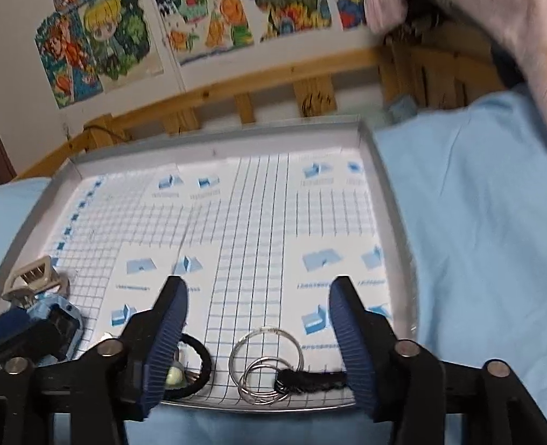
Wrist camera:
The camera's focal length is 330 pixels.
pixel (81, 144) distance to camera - 97.5 centimetres
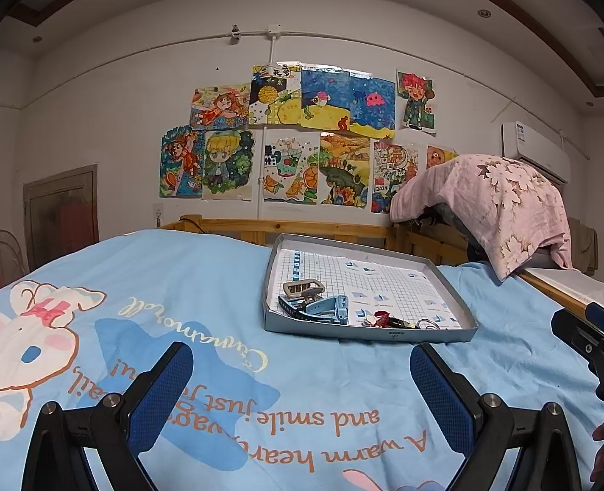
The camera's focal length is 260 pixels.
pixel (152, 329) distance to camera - 24.5 centimetres
